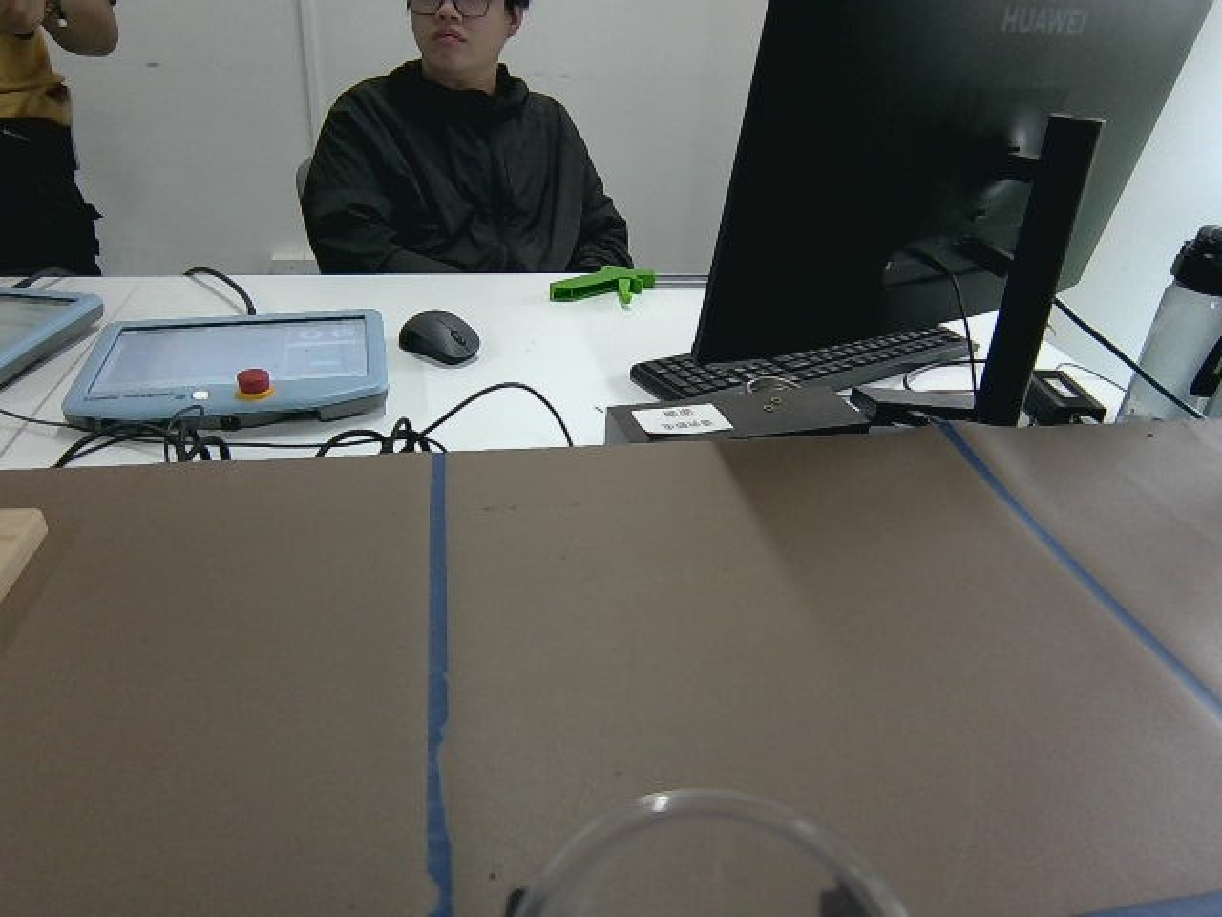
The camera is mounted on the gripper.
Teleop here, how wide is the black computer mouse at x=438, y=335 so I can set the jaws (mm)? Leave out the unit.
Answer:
92
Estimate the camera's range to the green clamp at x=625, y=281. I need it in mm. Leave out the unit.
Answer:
1235
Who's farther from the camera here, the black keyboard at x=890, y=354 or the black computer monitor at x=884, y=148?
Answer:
black keyboard
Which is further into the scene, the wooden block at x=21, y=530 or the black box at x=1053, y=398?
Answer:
black box
